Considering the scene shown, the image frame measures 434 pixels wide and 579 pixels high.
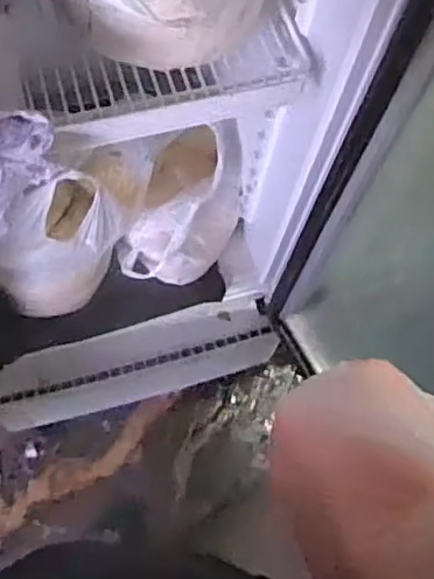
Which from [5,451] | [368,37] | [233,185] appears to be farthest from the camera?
[5,451]

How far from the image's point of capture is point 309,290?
3.567 feet

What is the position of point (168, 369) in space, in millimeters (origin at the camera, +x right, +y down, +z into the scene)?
(-103, 162, 1469)

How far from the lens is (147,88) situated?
649 mm

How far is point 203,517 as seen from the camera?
60.24 inches

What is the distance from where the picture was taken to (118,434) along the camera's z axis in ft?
5.021

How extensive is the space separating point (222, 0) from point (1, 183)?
0.823 feet

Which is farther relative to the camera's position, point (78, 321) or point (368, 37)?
point (78, 321)

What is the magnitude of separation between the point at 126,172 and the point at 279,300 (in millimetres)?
299

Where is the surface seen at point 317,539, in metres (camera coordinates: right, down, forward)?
(0.078, 0.194, 0.576)

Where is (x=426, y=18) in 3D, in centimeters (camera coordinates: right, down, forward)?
(14.8, -19.2, 47.5)

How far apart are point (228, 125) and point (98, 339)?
0.394 meters

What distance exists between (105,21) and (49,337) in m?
0.581

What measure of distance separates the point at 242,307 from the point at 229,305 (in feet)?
0.086

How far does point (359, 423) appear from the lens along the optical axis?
54.9 cm

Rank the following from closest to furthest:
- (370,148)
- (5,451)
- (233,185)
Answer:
(370,148) < (233,185) < (5,451)

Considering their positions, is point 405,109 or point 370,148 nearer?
point 405,109

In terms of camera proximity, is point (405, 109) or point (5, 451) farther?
point (5, 451)

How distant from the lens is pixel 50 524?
1.493 metres

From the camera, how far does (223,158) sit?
1.040 metres

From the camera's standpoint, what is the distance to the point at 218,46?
0.620 metres

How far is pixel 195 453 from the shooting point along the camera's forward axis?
1551 millimetres

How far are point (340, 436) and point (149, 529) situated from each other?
1.049 meters
